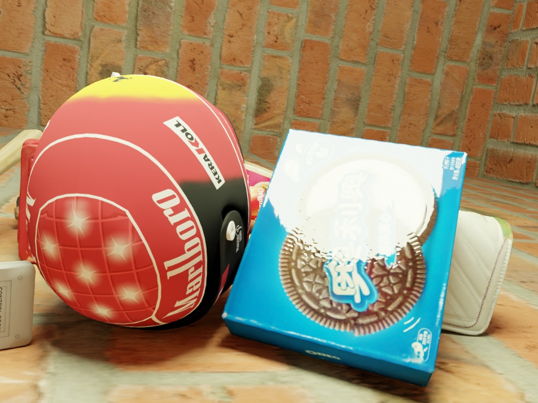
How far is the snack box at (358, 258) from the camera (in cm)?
52.9
